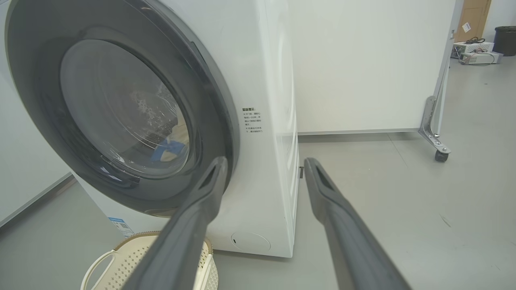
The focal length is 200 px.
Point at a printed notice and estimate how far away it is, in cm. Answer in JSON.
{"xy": [251, 114], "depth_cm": 30.7}
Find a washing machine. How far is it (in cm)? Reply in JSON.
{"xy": [144, 122], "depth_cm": 41.1}
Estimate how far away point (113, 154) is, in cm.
45.0
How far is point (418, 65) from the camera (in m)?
0.726
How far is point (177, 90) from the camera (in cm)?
29.7
